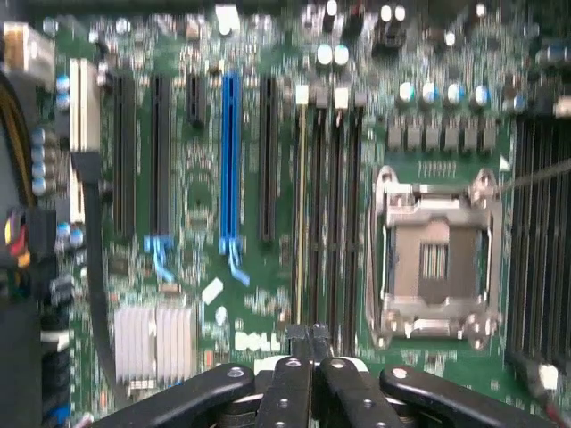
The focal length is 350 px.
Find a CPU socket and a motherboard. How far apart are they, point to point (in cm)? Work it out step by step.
CPU socket: at (433, 260), depth ≈ 19.9 cm
Motherboard: at (308, 160), depth ≈ 19.9 cm
Gap in the image plane ≈ 9.1 cm
Depth gap = 19.9 − 19.9 = 0.0 cm
Total distance = √(gap in the image plane² + depth gap²) = √(9.1² + 0.0²) = 9.1 cm
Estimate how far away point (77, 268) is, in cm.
20.7
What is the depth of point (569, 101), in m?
0.177
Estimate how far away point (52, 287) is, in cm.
19.6
